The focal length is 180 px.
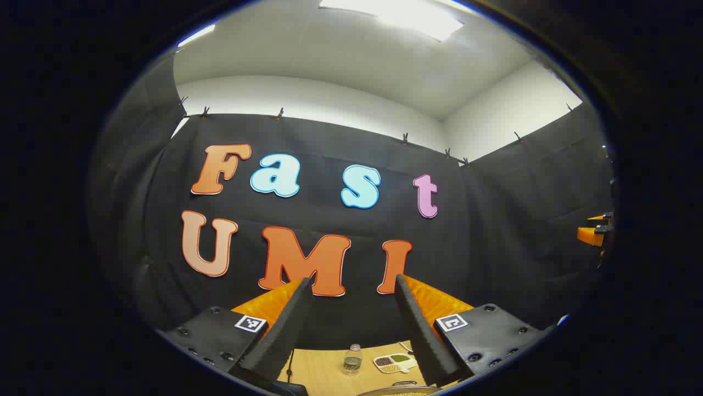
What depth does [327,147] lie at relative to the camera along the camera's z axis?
27.29 inches

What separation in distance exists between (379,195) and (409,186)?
14.9cm

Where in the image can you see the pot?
[403, 389]

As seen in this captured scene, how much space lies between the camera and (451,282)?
2.067ft

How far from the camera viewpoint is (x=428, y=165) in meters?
0.759

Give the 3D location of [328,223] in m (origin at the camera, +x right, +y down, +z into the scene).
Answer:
(-0.076, 0.086, 0.609)

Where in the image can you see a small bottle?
(352,358)

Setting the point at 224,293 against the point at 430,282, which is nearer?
the point at 224,293

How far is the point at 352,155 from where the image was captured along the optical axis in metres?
0.710

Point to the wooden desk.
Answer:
(324, 371)

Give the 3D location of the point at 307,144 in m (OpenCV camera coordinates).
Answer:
(-0.178, -0.264, 0.676)

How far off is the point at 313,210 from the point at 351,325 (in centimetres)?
56.2

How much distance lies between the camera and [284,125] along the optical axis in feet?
2.217

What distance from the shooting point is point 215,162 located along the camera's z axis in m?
0.558

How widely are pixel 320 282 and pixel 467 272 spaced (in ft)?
2.240

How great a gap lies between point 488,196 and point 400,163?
57.7 centimetres

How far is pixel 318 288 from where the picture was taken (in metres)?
0.555

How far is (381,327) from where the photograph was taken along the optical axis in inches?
22.07

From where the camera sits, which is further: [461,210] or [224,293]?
[461,210]
